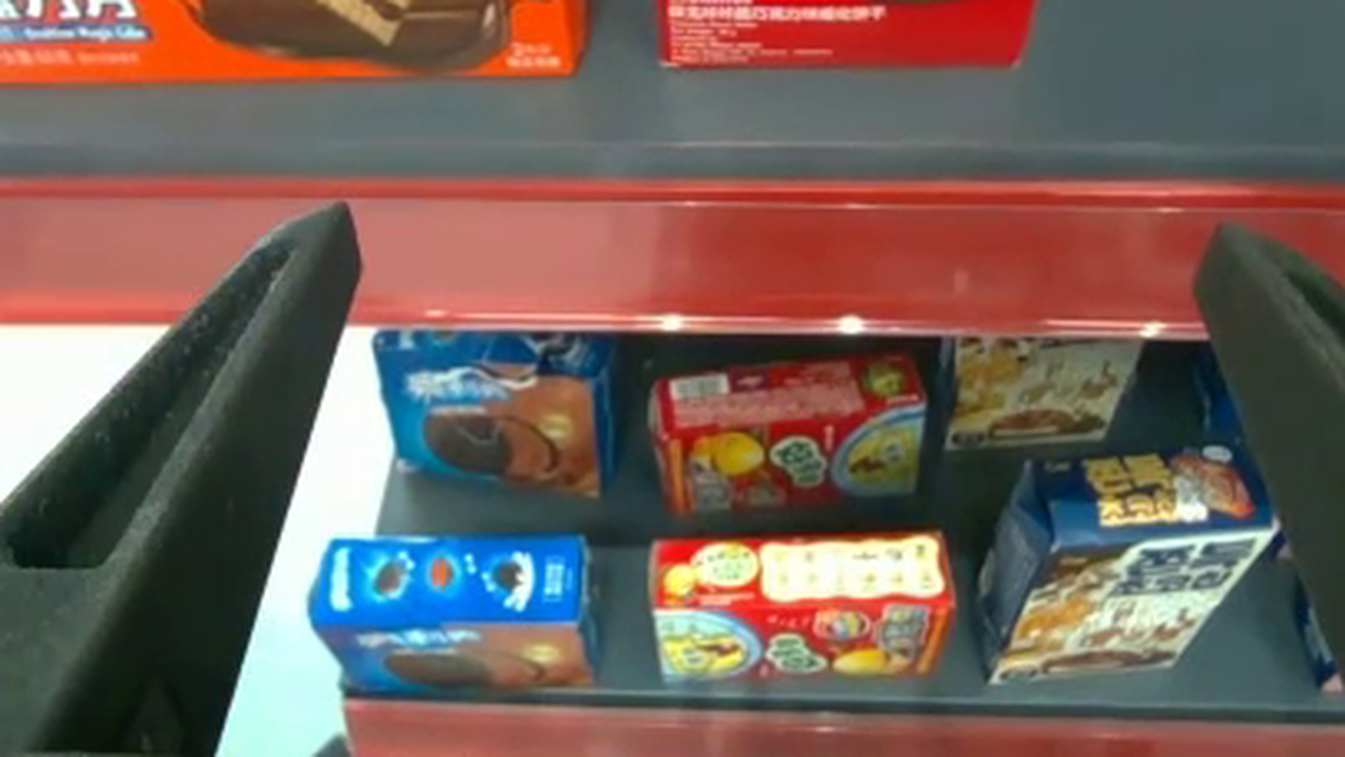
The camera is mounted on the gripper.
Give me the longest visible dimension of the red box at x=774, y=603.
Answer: approximately 14.0 cm
